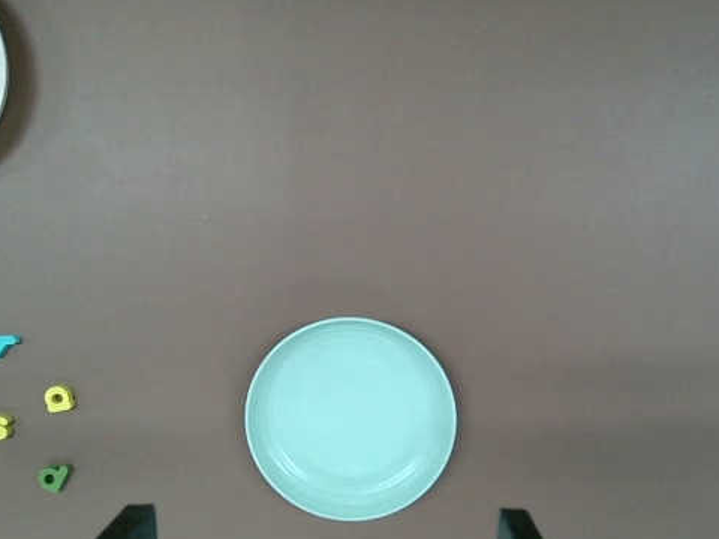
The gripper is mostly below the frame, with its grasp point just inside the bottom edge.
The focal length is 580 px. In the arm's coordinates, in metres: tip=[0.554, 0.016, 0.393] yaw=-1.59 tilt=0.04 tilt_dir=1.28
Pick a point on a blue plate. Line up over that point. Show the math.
Blue plate: pixel (352, 409)
Going straight down, the gripper lands at: (373, 331)
Error right in the image ≈ -0.021 m
Error up in the image ≈ -0.076 m
Image right, in the arm's axes = (cos(yaw), sin(yaw)) = (cos(-1.59), sin(-1.59)) = (-0.019, -1.000)
Image up, in the arm's axes = (-sin(yaw), cos(yaw)) = (1.000, -0.019)
Move = error right × image right + error up × image up = -0.021 × (-0.019, -1.000) + (-0.076) × (1.000, -0.019) = (-0.076, 0.022) m
Goal = tip + move = (0.554, 0.016) + (-0.076, 0.022) = (0.478, 0.038) m
Distance to move = √((-0.076)² + 0.022²) = 0.079 m
Lined up before the move (within 0.02 m)? 0.079 ≥ 0.02, so no
